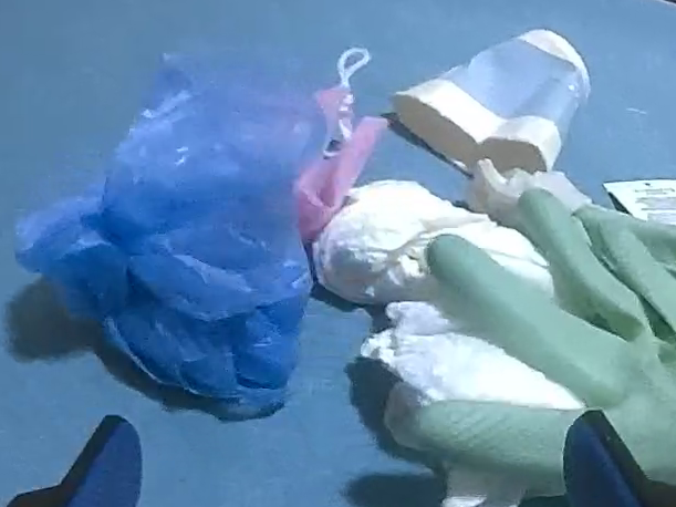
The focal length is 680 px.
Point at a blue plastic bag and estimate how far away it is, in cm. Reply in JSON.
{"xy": [183, 252], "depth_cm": 17.3}
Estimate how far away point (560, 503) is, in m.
0.186
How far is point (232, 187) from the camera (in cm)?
16.4
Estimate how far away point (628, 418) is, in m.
0.170
